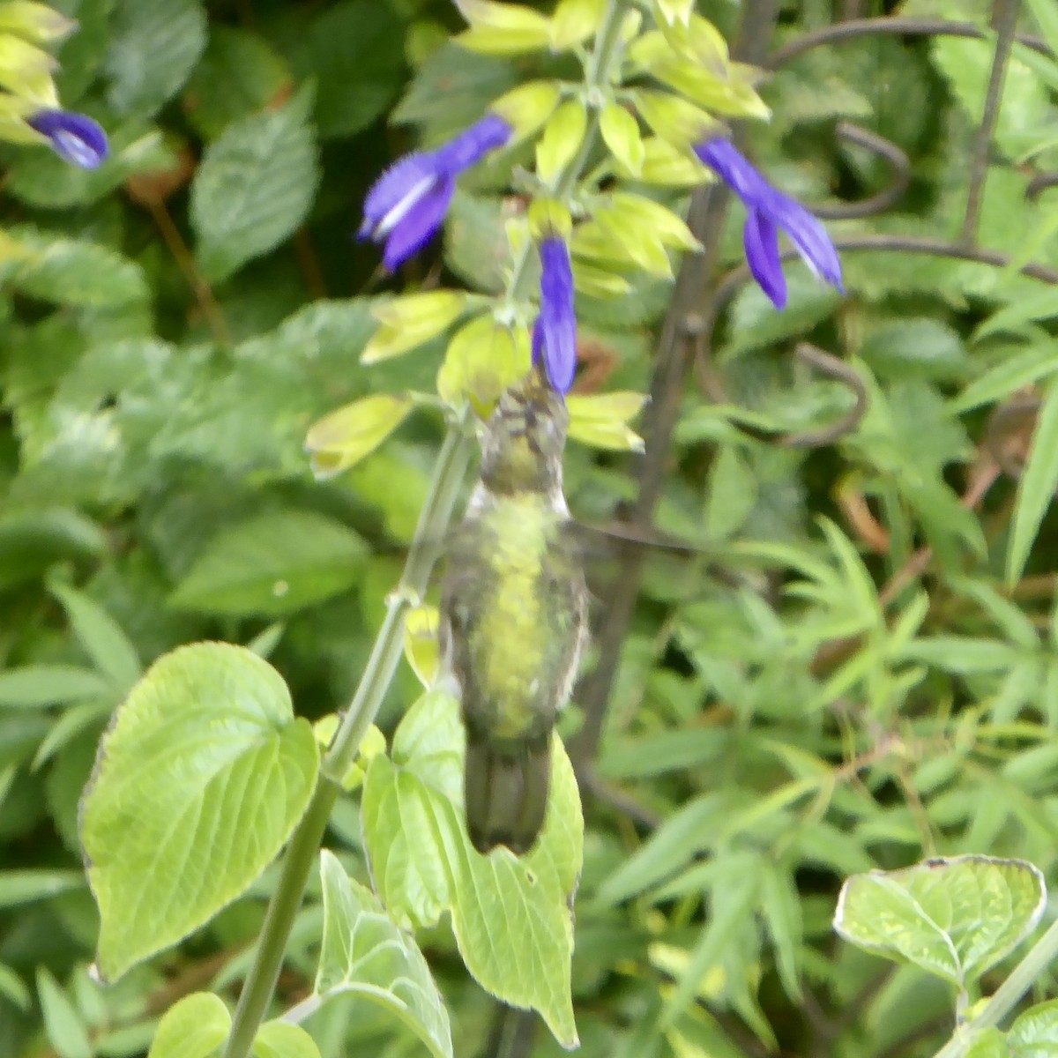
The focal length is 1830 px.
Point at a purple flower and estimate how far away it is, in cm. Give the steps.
Pixel: (771, 222)
Edges: (709, 139), (838, 287)
Apparent size = sqrt((838 - 709)**2 + (287 - 139)**2) = 196 px
True size ~ 3.4 cm
Distance from the camera = focal length * true size / apparent size = 1830 * 3.4 / 196 = 31.7 cm
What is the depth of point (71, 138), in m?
0.374
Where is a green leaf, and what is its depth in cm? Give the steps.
Pixel: (471, 882)
Edges: (398, 729), (576, 1043)
Apparent size = sqrt((576 - 398)**2 + (1043 - 729)**2) = 361 px
True size ~ 6.0 cm
Distance from the camera = focal length * true size / apparent size = 1830 * 6.0 / 361 = 30.4 cm
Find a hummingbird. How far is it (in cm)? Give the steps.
Pixel: (517, 614)
Edges: (503, 843), (529, 374)
Apparent size = sqrt((529 - 503)**2 + (843 - 374)**2) = 470 px
True size ~ 8.3 cm
Distance from the camera = focal length * true size / apparent size = 1830 * 8.3 / 470 = 32.3 cm
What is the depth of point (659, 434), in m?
0.426
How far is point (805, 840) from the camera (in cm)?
46.0
